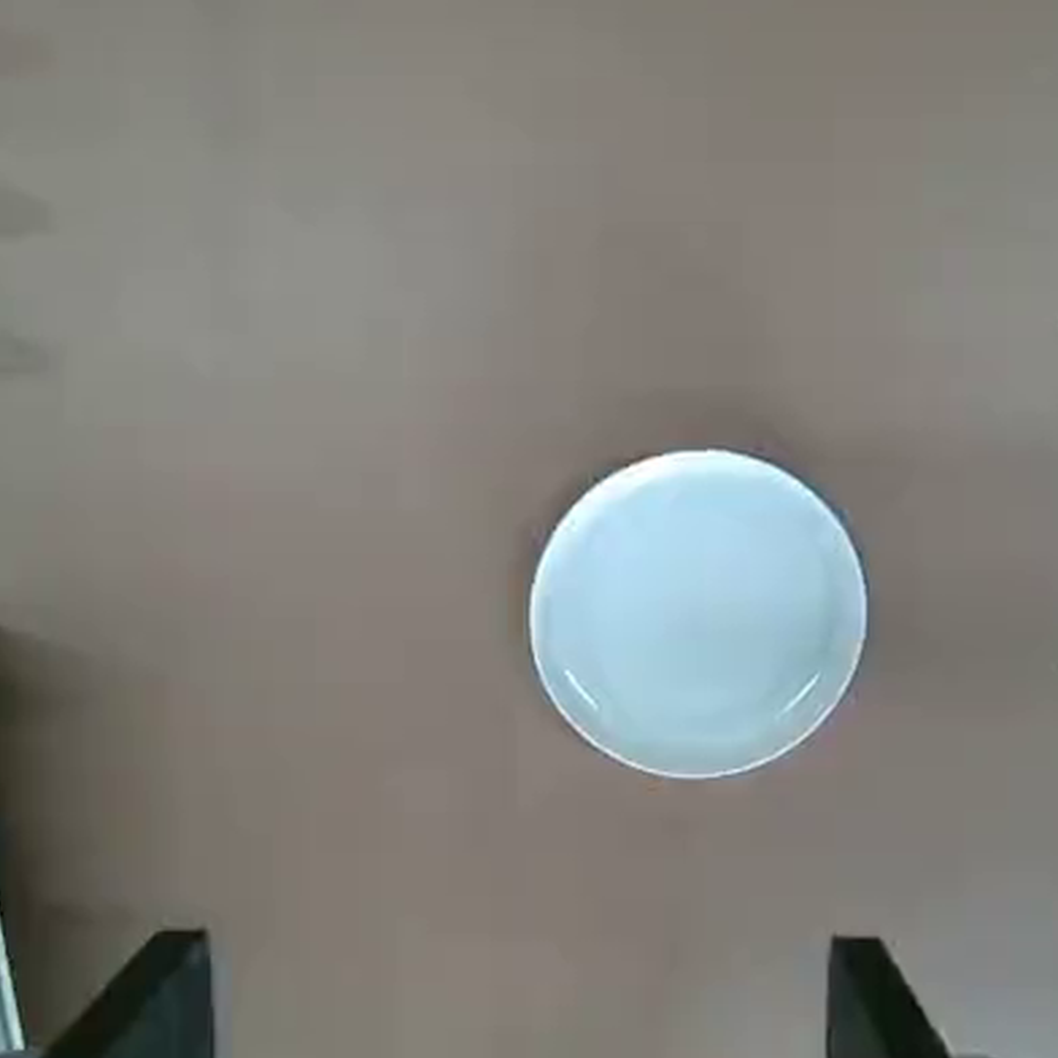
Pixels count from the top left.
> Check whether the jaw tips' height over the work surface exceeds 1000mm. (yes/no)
No
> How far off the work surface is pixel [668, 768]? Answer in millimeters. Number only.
16
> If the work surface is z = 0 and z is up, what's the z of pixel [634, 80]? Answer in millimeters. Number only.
0
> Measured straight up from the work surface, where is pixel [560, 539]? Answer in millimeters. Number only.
16
